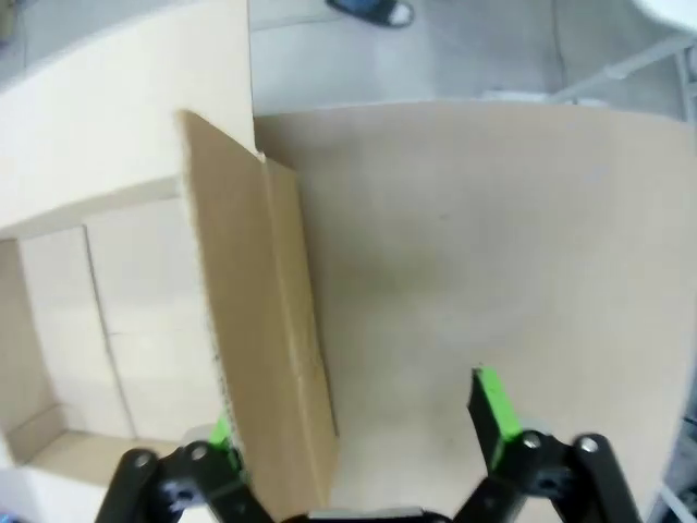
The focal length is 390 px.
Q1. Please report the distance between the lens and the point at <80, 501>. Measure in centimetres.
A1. 27.9 centimetres

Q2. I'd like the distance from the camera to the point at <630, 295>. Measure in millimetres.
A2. 312 millimetres

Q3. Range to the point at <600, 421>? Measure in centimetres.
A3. 33.4 centimetres

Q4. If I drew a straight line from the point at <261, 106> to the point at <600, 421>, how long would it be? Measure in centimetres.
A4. 118.2 centimetres

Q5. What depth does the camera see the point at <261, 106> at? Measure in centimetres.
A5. 114.5 centimetres

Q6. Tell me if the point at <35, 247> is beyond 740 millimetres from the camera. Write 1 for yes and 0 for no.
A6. 0

